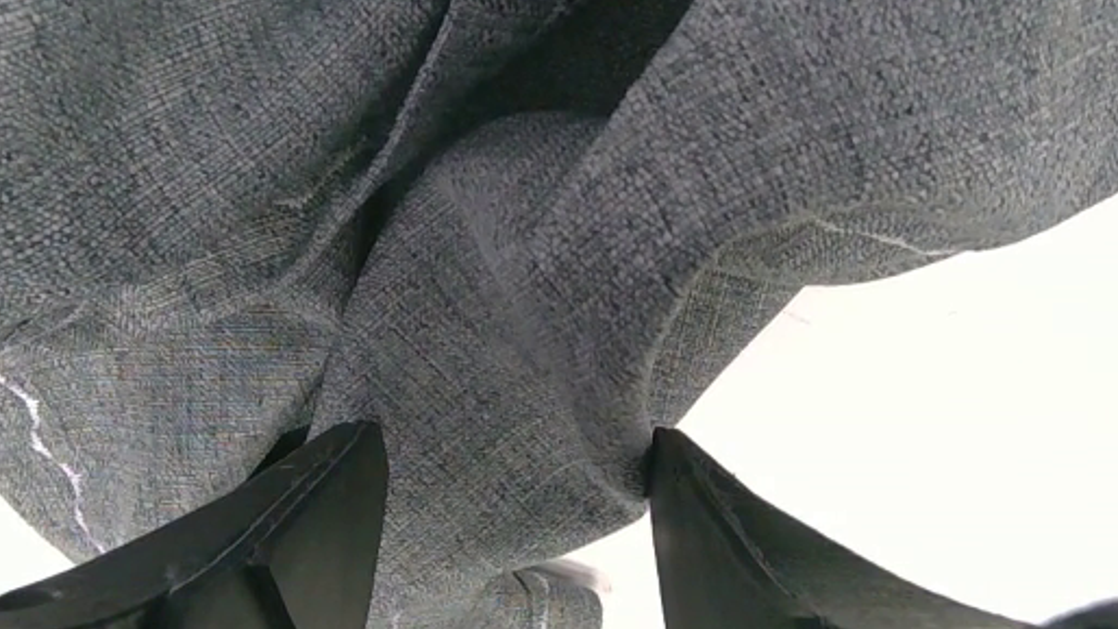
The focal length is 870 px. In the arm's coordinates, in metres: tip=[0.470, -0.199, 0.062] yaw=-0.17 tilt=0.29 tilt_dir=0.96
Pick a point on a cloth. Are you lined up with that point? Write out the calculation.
Cloth: at (446, 129)
Where the gripper would land: (507, 427)
Offset right in the image ~ -0.006 m
Offset up in the image ~ 0.044 m
Image right, in the arm's axes = (cos(yaw), sin(yaw)) = (cos(-0.17), sin(-0.17)) = (0.986, -0.169)
Image up, in the arm's axes = (-sin(yaw), cos(yaw)) = (0.169, 0.986)
Move = offset right * image right + offset up * image up = -0.006 * (0.986, -0.169) + 0.044 * (0.169, 0.986) = (0.002, 0.044) m
Goal = tip + move = (0.470, -0.199) + (0.002, 0.044) = (0.472, -0.155) m
Length of the move = sqrt(0.002**2 + 0.044**2) = 0.044 m
Lined up (within 0.02 m)? 0.044 >= 0.02, so no
